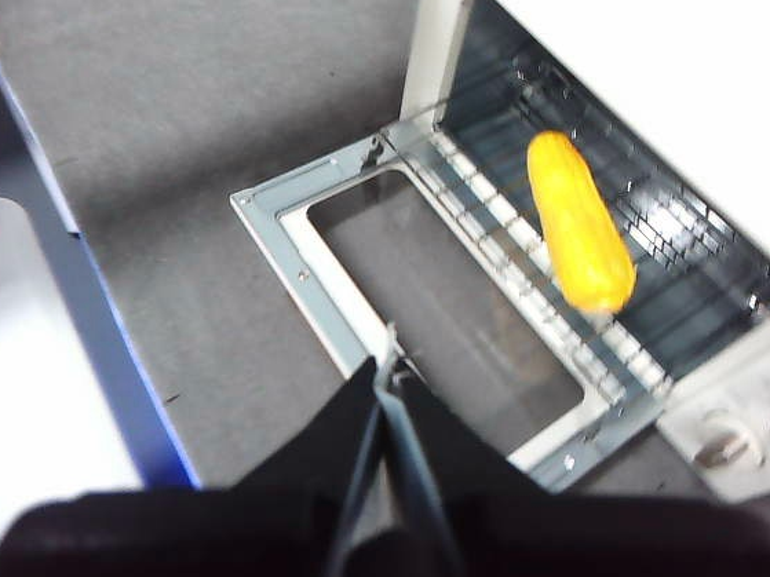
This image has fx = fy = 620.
| depth reading for the cob | 38 cm |
| the cob est. width | 4 cm |
